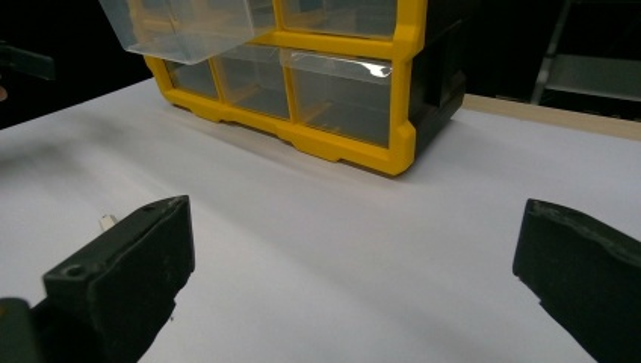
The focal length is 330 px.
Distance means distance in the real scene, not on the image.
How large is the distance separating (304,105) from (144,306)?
290 mm

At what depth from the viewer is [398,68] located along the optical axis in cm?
24.4

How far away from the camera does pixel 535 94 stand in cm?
137.2

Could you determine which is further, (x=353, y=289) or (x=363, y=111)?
(x=363, y=111)

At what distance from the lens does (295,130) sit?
35.0 cm

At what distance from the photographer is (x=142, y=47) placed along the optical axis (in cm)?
29.1

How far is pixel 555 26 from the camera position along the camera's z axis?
1370 mm

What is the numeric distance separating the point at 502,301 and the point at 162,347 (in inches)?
8.14

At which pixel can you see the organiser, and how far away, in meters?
[340,83], 0.295 meters

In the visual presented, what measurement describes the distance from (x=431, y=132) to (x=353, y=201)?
10.9 cm

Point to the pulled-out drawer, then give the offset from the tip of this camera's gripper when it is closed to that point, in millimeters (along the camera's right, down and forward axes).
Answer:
(188, 26), offset (-107, -122, 131)

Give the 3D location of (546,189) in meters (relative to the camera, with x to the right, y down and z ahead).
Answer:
(0.187, 0.007, 0.269)

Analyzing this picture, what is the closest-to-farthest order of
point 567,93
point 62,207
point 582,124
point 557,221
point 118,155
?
1. point 557,221
2. point 62,207
3. point 582,124
4. point 118,155
5. point 567,93

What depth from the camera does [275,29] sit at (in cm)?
30.2

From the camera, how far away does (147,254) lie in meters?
0.070

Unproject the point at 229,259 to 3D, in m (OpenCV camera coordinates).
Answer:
(-0.068, 0.059, 0.247)

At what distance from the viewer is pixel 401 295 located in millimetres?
207

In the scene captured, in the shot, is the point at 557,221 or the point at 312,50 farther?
the point at 312,50

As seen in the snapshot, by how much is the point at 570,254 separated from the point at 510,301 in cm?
15.4
